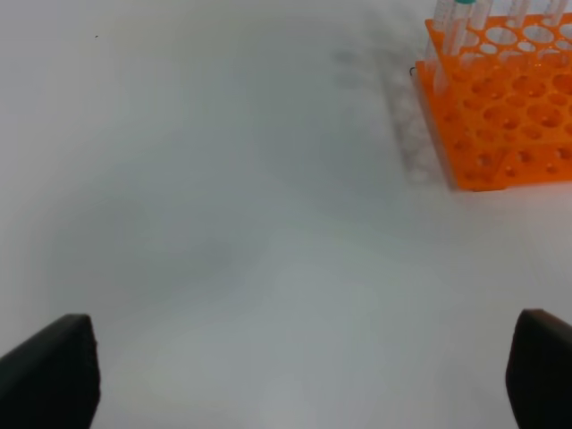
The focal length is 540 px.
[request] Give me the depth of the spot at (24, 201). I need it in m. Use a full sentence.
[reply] The camera sees the spot at (24, 201) at a depth of 0.397 m.
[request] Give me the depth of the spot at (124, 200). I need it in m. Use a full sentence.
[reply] The camera sees the spot at (124, 200) at a depth of 0.399 m.
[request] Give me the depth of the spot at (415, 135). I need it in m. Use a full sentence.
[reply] The camera sees the spot at (415, 135) at a depth of 0.445 m.
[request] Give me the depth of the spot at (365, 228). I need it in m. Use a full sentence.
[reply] The camera sees the spot at (365, 228) at a depth of 0.389 m.
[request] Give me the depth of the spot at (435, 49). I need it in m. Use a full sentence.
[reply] The camera sees the spot at (435, 49) at a depth of 0.424 m.
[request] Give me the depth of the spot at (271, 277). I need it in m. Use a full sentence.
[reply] The camera sees the spot at (271, 277) at a depth of 0.364 m.
